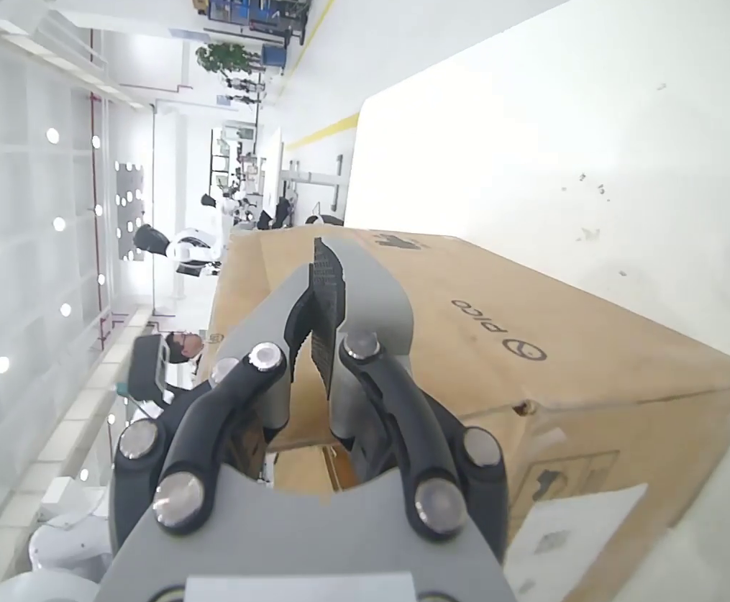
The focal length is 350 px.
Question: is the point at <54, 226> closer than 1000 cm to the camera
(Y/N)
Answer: Y

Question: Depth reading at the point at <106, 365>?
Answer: Around 643 cm.

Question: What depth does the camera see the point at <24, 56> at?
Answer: About 413 cm from the camera.

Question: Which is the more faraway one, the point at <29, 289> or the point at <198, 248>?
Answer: The point at <29, 289> is further away.

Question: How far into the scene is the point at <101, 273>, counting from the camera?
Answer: 662 cm from the camera.

